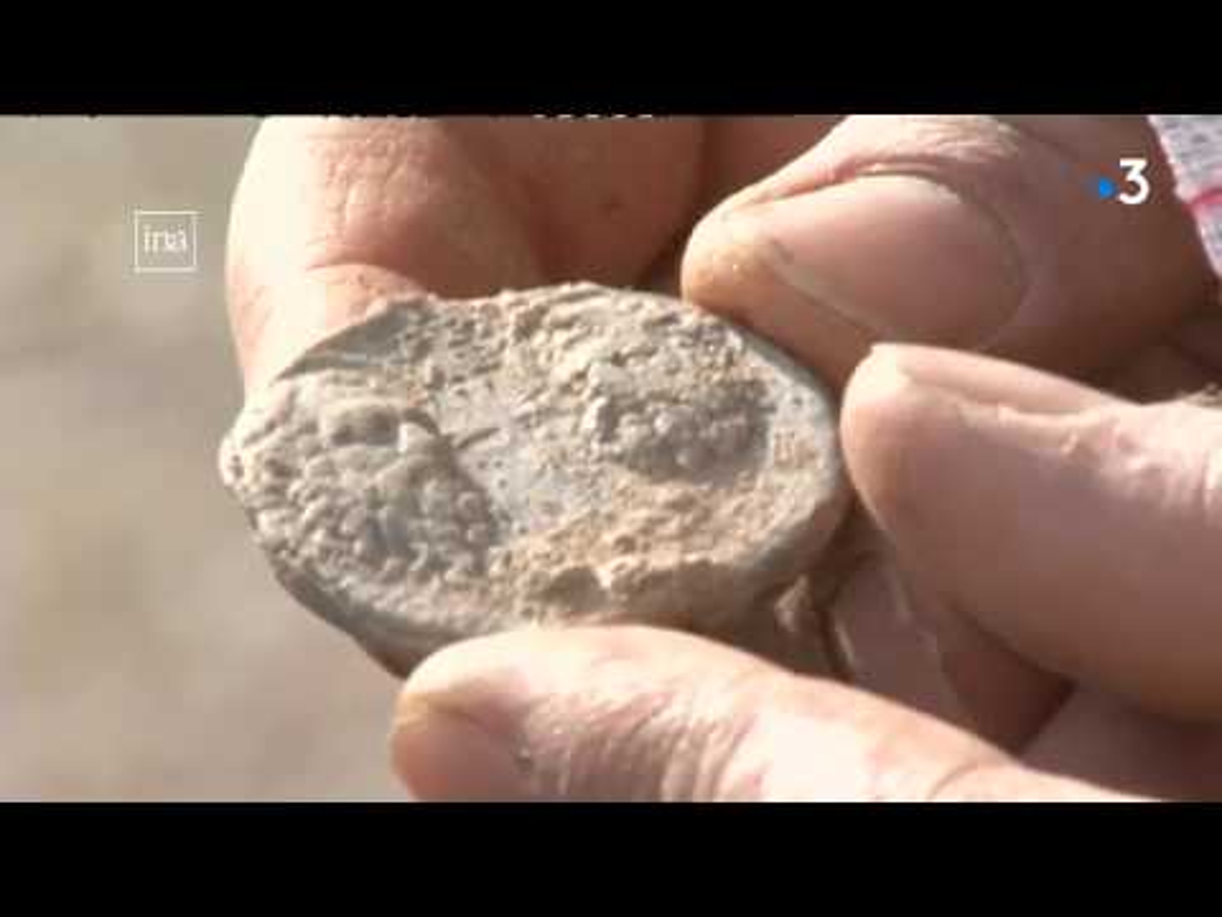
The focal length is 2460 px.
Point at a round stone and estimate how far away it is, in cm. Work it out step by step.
Position in the image: (535, 467)
Opposite edges: (225, 477), (841, 462)
Size in pixels = sqrt((841 - 225)^2 + (477 - 462)^2) = 616 px
Real size ≈ 3.6 cm
Depth = focal length * real size / size in pixels = 2460 * 3.6 / 616 = 14.4 cm
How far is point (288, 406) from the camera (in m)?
0.146
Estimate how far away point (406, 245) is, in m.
0.173
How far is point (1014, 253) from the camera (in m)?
0.155
